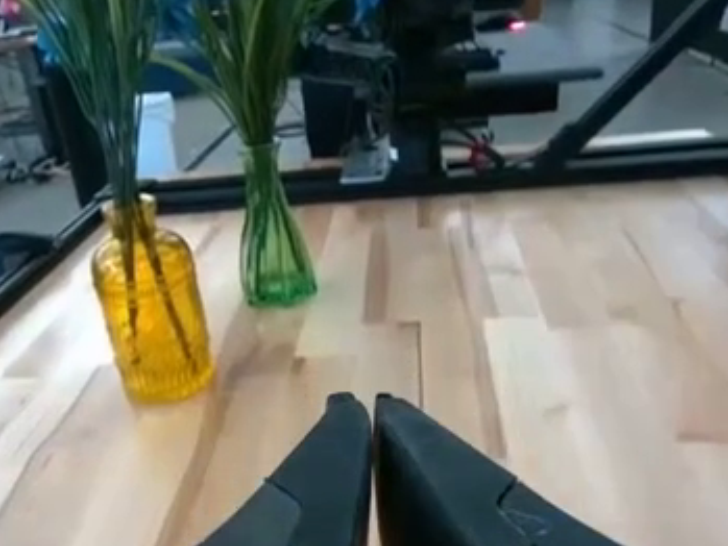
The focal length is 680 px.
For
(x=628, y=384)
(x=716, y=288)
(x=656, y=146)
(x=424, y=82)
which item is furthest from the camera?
(x=656, y=146)

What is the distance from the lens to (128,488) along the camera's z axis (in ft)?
1.164

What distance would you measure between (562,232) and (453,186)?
157 mm

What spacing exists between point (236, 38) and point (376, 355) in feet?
0.765

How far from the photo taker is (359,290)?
554 millimetres

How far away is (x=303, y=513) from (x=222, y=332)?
1.493 ft

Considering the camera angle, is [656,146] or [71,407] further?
[656,146]

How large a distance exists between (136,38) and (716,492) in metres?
0.356

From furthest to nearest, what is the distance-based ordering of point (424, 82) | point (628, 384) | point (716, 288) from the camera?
1. point (424, 82)
2. point (716, 288)
3. point (628, 384)

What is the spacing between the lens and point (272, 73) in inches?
18.70

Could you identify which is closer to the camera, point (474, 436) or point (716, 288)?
point (474, 436)

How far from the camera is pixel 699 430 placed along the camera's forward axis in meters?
0.369

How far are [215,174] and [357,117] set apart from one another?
0.315 meters

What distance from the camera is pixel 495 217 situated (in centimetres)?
67.7

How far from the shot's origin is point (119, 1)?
31.7 cm

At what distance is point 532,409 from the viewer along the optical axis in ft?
1.298

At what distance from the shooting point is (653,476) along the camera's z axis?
1.115ft

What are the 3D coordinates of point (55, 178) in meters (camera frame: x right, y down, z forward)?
(-2.024, -0.622, 4.299)

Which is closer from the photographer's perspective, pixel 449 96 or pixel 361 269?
pixel 361 269

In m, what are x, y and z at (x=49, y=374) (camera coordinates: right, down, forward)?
(-0.229, 0.073, 0.469)

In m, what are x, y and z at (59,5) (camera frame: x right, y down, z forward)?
(-0.147, -0.129, 0.319)

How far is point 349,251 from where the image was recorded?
630 millimetres

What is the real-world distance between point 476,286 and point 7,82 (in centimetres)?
513.6
